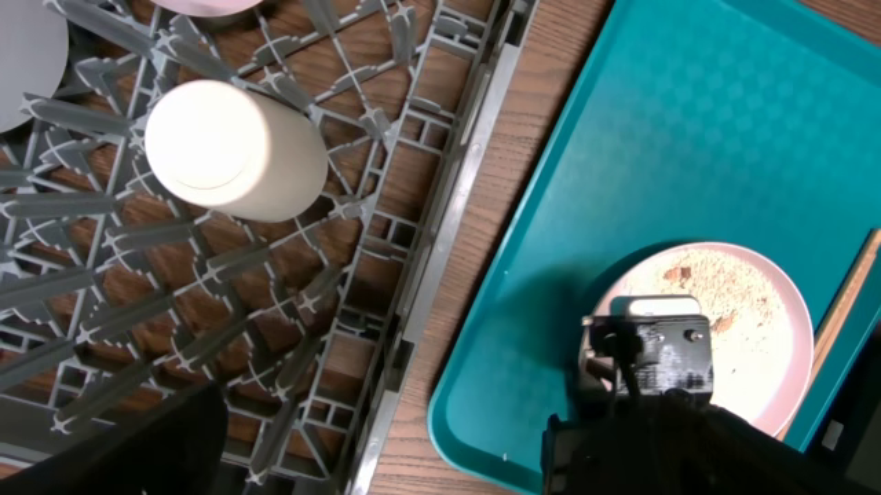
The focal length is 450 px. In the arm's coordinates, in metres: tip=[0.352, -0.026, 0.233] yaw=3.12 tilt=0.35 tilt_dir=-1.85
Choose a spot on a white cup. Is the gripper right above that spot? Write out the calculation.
White cup: at (226, 149)
Where the gripper would land: (413, 277)
Error right in the image ≈ -0.083 m
Error up in the image ≈ 0.064 m
Image right, in the arm's axes = (cos(yaw), sin(yaw)) = (cos(3.12), sin(3.12)) = (-1.000, 0.022)
Image up, in the arm's axes = (-sin(yaw), cos(yaw)) = (-0.022, -1.000)
Move = error right × image right + error up × image up = -0.083 × (-1.000, 0.022) + 0.064 × (-0.022, -1.000) = (0.082, -0.066) m
New position = tip + move = (0.352, -0.026) + (0.082, -0.066) = (0.434, -0.092) m
Length of the move = √(0.082² + (-0.066)²) = 0.105 m
Lined up (within 0.02 m)? 0.105 ≥ 0.02, so no
